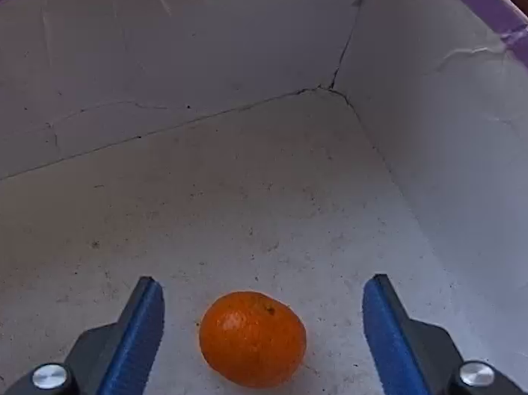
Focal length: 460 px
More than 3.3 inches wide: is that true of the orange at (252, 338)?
No
